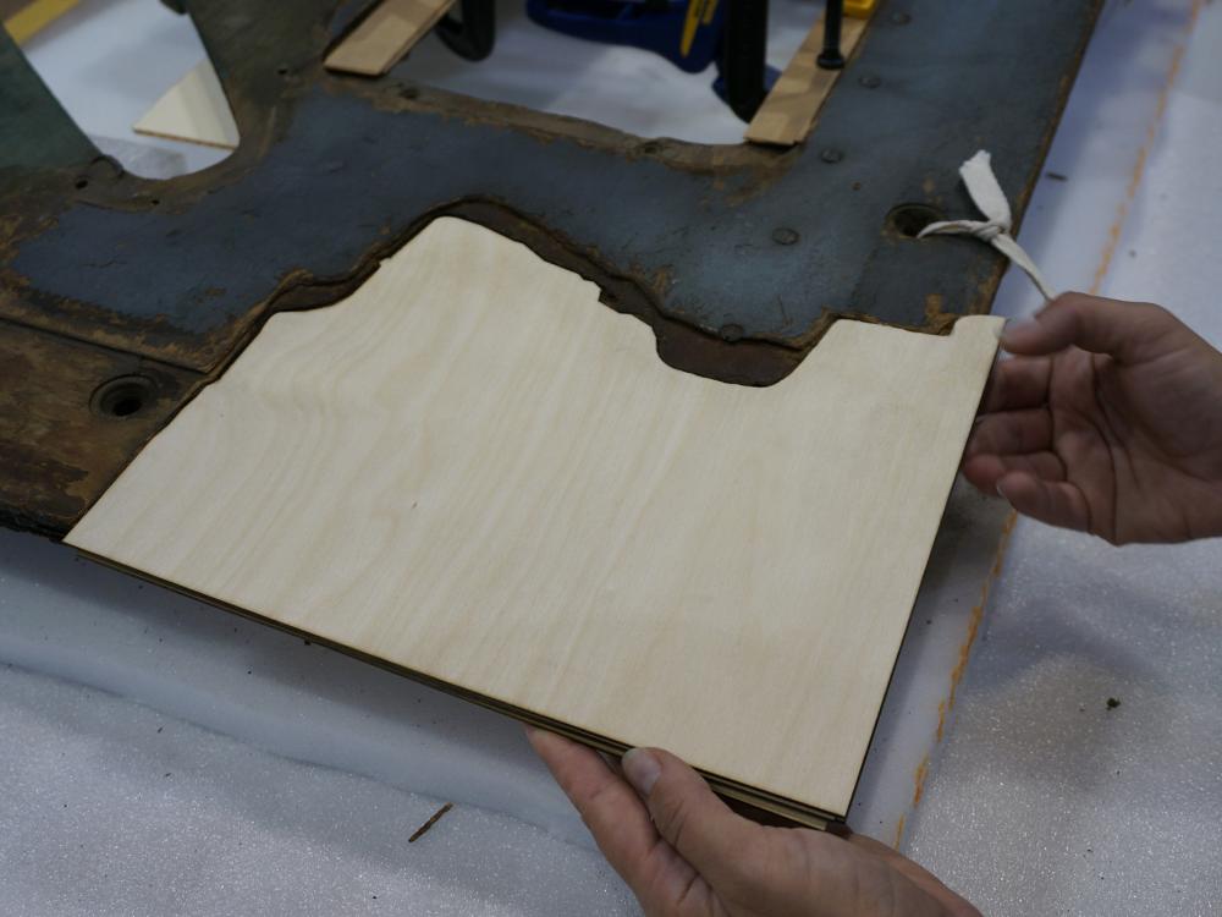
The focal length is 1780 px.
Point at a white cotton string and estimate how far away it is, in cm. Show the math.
Position in the image: (995, 220)
Opposite edges: (959, 166), (1045, 298)
Size in the image = √((1045 − 959)² + (298 − 166)²) = 158 px
Actual size ≈ 7.5 cm
Distance = focal length × actual size ÷ size in the image = 1780 × 7.5 ÷ 158 = 84.5 cm
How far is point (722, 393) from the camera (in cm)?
79.3
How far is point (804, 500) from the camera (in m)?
0.752
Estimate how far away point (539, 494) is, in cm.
76.5
